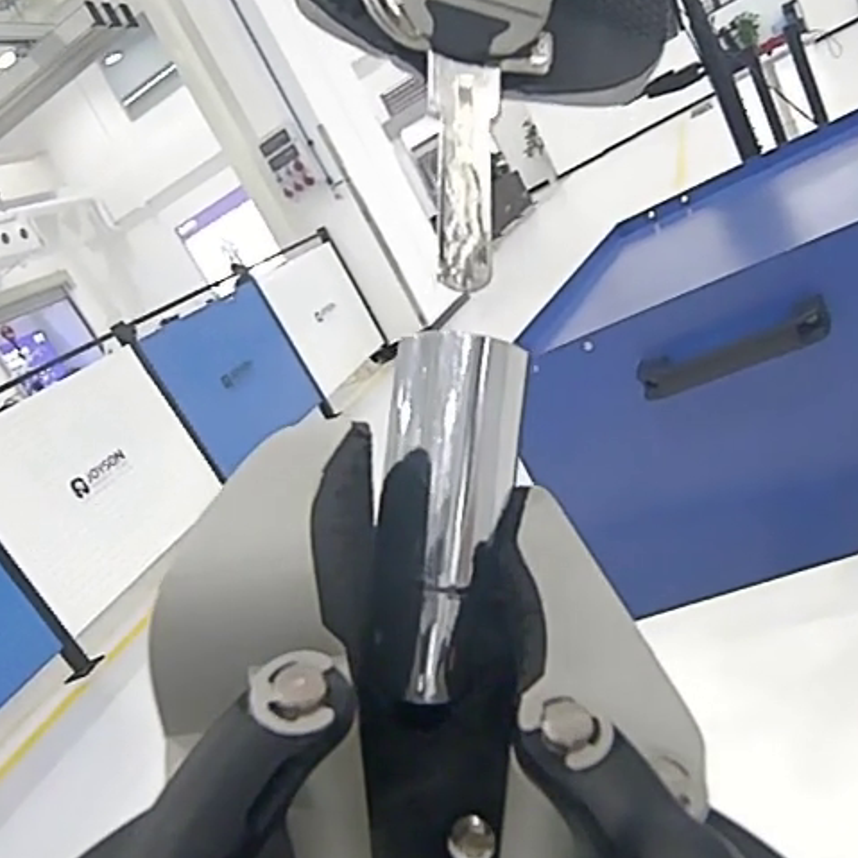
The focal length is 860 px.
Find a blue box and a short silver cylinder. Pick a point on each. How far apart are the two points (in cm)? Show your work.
Blue box: at (805, 360), depth ~ 62.5 cm
Short silver cylinder: at (455, 414), depth ~ 12.0 cm
Difference in the image plane ~ 28.1 cm
Depth difference = 62.5 - 12.0 = 50.5 cm
Straight-line distance = sqrt(difference in the image plane**2 + depth difference**2) = sqrt(28.1**2 + 50.5**2) = 57.8 cm
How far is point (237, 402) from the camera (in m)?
5.003
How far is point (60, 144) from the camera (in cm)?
645.7
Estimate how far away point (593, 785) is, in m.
0.084
